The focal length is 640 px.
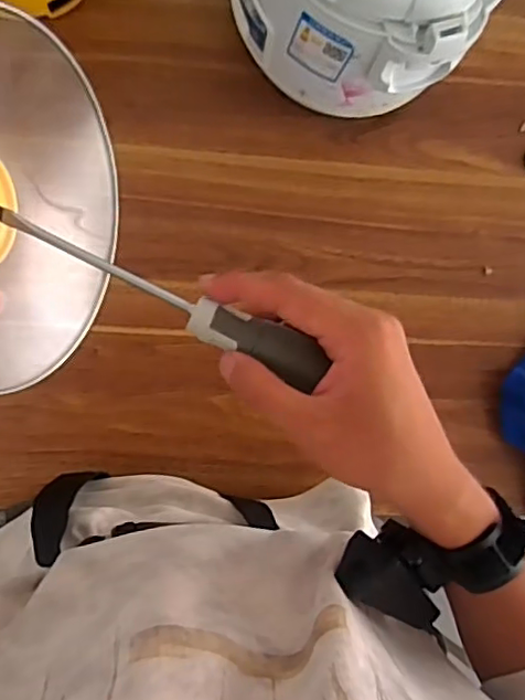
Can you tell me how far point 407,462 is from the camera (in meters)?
0.285

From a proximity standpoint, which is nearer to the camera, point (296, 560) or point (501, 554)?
point (501, 554)

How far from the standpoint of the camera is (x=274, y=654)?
0.960 ft

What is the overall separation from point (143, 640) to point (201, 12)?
57.8cm

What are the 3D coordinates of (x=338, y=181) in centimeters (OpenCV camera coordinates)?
(7.3, -15.4, 65.0)

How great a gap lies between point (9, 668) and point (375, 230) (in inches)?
19.93

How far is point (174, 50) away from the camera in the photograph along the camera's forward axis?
653 mm

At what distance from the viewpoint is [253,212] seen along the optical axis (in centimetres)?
64.0

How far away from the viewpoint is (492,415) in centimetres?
65.8

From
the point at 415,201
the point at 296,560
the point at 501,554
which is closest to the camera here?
the point at 501,554

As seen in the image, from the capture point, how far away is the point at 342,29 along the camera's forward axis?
0.490m

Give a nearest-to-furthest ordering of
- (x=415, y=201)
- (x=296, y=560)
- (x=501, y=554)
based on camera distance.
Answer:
(x=501, y=554)
(x=296, y=560)
(x=415, y=201)

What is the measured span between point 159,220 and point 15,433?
0.802 ft

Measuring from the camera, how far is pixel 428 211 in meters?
0.662

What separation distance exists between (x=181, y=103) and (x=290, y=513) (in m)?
0.399

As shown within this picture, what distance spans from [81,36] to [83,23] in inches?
0.45

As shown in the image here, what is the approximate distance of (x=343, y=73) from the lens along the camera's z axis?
1.817 ft

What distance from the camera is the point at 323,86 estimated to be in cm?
58.2

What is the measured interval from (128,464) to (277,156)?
329 millimetres

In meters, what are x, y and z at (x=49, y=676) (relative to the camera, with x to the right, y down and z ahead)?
(-0.100, 0.153, 0.281)

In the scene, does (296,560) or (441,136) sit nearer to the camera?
(296,560)

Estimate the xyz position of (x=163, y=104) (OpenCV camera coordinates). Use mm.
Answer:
(-92, -222, 649)
